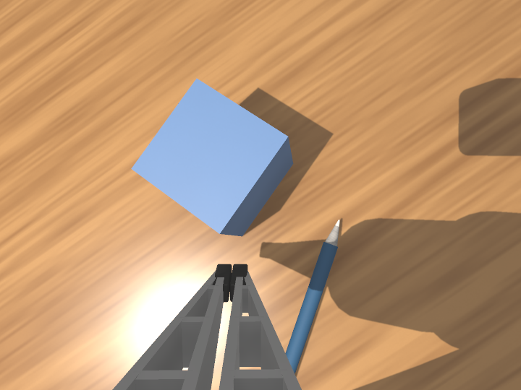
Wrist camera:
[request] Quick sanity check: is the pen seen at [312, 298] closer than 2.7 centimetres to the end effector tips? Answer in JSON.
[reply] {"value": false}
